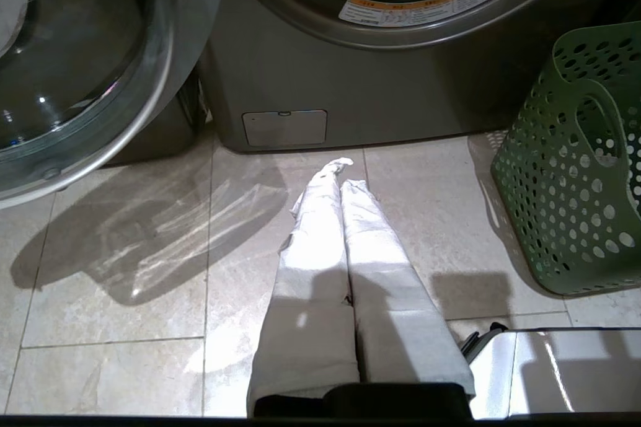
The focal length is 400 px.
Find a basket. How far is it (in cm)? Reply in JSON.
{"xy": [605, 184], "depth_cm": 52.9}
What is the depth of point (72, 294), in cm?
76.8
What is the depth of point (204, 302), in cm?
76.0
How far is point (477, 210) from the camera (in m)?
0.84
